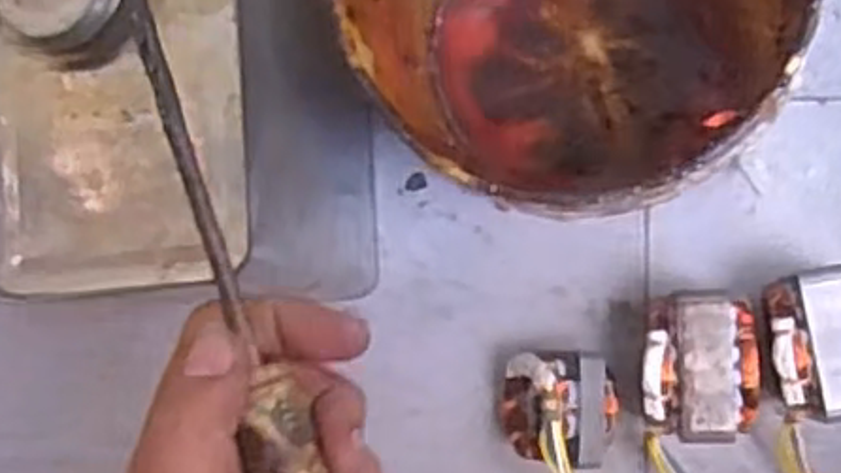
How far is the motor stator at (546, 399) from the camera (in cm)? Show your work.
Edges: (497, 408), (619, 408)
True size ≈ 6.4 cm
Size in pixels = 619 - 497 = 122 px
Focal length ≈ 1190 px
Depth = focal length · true size / size in pixels = 1190 · 6.4 / 122 = 62.4 cm
